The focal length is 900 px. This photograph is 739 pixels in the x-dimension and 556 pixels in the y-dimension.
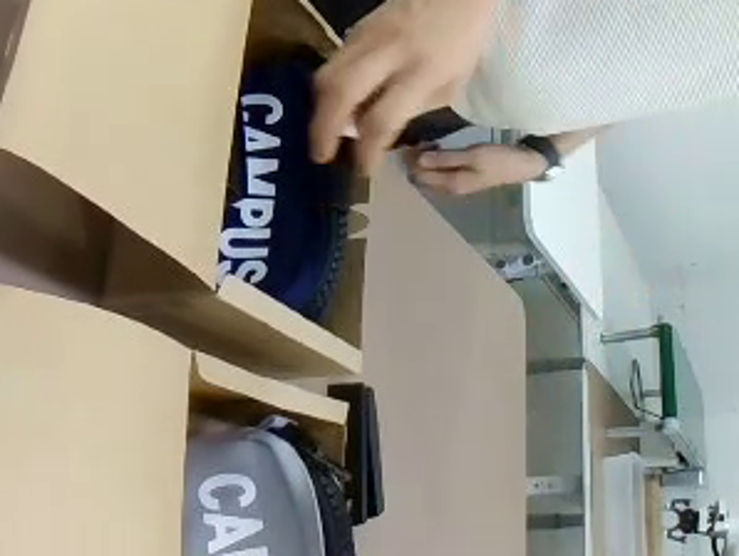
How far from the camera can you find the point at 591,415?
210.7cm

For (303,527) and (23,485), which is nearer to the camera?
(23,485)

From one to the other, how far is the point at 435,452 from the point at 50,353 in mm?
646

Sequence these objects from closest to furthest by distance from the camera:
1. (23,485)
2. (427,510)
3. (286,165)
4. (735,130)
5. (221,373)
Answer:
(23,485)
(221,373)
(286,165)
(427,510)
(735,130)

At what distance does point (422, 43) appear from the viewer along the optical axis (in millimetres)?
585

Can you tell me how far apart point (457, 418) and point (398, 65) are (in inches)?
21.60

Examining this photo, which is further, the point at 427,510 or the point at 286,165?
the point at 427,510

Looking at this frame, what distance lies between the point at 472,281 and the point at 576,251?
0.739 meters

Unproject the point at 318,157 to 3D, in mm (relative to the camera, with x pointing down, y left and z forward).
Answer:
(-80, 35, 598)

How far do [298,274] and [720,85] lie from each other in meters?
0.496

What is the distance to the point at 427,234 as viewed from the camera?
101.6 centimetres

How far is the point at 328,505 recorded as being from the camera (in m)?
0.537

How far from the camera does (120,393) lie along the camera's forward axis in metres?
0.406

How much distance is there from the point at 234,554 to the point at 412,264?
49.8 cm

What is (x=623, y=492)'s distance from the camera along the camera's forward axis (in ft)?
7.076

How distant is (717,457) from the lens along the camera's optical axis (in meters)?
3.373

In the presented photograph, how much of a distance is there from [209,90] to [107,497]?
0.228m

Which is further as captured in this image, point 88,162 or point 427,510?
point 427,510

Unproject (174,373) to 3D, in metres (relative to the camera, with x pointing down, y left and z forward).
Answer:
(0.047, 0.099, 0.445)

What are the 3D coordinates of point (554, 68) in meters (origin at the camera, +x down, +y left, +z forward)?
(-0.210, -0.180, 0.866)

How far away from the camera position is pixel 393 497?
855mm

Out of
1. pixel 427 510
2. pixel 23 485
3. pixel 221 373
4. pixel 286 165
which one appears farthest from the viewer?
pixel 427 510

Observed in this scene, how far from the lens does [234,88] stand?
52.4 centimetres
